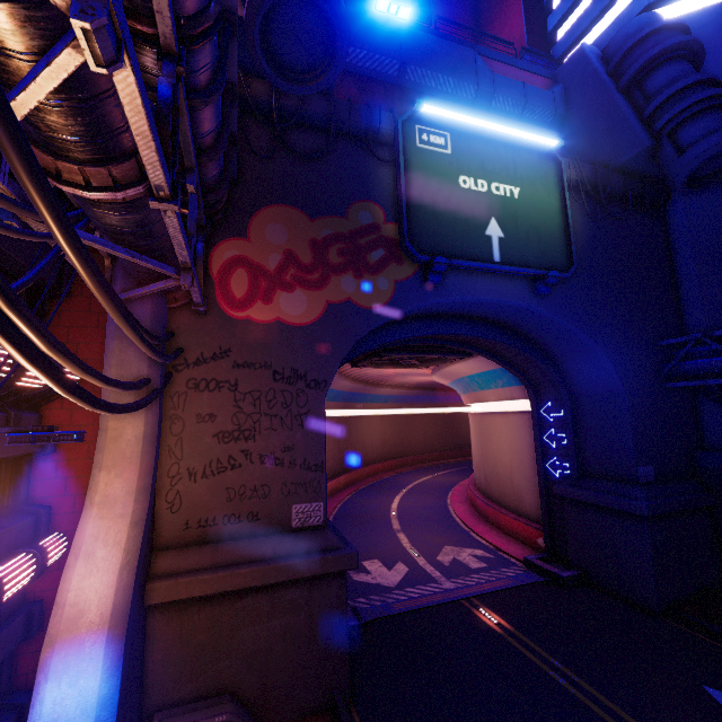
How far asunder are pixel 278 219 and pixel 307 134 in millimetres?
3418

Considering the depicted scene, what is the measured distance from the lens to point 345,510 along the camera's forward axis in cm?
3027

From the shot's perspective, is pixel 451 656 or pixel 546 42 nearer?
pixel 451 656

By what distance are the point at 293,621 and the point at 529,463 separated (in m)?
16.7

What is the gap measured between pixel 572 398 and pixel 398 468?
36004 millimetres

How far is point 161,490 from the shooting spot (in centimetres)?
949

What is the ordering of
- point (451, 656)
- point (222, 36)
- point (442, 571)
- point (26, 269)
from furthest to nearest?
point (442, 571) > point (451, 656) > point (26, 269) > point (222, 36)

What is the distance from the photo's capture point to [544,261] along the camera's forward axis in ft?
46.8

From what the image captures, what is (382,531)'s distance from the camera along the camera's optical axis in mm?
24500

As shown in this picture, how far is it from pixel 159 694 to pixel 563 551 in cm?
1789

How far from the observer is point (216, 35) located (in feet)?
19.6

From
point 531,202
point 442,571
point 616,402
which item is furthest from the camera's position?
point 442,571

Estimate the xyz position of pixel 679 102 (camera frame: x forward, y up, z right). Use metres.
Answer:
(14.77, 10.59, 13.04)

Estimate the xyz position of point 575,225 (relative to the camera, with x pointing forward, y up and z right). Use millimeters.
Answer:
(16078, 6054, 9572)

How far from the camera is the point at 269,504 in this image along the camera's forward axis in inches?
405

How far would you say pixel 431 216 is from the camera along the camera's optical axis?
1282 cm

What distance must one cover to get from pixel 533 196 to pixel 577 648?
16418 millimetres

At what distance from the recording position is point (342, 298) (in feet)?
39.2

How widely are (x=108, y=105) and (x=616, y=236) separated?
1982cm

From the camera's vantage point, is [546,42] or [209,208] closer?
[209,208]

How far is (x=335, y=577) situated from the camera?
33.3 ft

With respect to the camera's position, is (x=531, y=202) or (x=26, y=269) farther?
(x=531, y=202)

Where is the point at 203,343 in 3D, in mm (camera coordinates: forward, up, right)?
(10359, 502, -4516)
